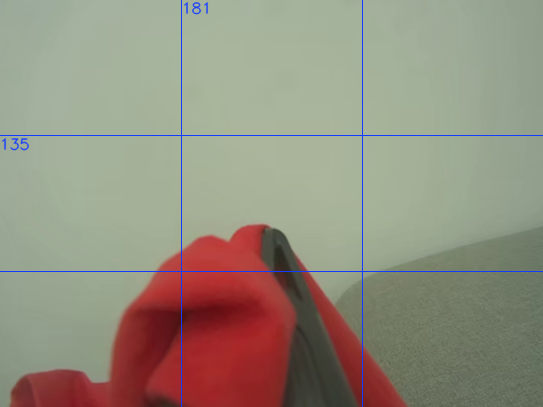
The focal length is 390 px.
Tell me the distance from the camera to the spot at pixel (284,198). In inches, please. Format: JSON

{"result_in": 23.0}

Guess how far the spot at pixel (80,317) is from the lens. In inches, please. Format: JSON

{"result_in": 26.5}

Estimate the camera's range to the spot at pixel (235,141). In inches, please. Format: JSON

{"result_in": 22.1}

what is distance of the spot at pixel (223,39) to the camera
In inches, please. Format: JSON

{"result_in": 20.6}

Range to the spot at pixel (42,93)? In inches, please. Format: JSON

{"result_in": 21.9}

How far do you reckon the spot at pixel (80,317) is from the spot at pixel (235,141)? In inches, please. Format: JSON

{"result_in": 16.6}

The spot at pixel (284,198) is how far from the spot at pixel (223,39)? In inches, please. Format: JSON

{"result_in": 9.1}

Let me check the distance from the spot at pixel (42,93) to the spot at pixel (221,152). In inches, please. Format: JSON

{"result_in": 10.4}

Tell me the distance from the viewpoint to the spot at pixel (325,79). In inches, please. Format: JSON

{"result_in": 20.8}

